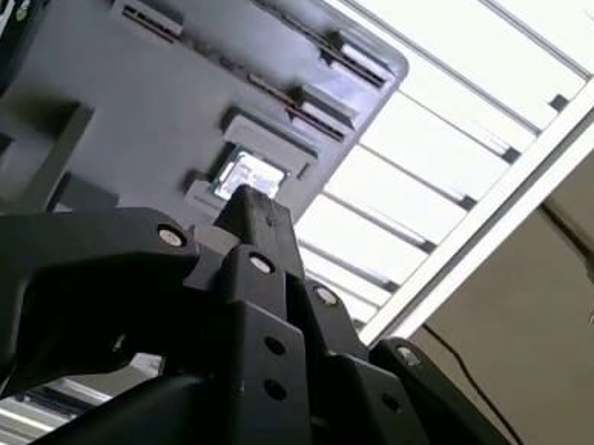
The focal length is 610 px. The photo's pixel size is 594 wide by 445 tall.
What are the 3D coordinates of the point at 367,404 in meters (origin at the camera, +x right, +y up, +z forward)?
(0.010, -0.026, 0.089)

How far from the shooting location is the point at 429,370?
11.6cm

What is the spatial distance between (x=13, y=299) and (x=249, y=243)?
2.55 inches

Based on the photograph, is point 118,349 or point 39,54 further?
point 39,54

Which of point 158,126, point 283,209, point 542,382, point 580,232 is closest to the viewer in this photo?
point 283,209

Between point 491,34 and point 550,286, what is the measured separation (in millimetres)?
1249

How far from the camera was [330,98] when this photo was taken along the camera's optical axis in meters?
0.35

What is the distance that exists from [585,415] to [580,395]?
0.09 meters

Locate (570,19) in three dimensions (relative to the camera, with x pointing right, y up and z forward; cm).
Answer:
(15.0, 11.2, 35.6)

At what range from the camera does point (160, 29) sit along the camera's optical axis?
0.31m

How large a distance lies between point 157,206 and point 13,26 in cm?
15.3

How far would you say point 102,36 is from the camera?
32.1 centimetres

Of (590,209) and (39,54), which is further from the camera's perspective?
(590,209)

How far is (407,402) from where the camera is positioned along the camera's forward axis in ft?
0.31

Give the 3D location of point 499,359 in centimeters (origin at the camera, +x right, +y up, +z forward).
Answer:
(51.1, -35.1, 159.4)

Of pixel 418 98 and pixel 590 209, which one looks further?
pixel 590 209

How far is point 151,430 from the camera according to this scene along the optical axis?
0.07 metres

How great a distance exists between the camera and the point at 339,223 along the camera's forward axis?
1.330 ft

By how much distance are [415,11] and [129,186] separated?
0.19 meters

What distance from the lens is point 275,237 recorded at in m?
0.14

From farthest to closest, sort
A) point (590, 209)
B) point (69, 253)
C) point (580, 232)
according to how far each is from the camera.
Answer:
point (590, 209), point (580, 232), point (69, 253)

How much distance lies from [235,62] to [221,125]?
0.04 meters

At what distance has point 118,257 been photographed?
0.10 m
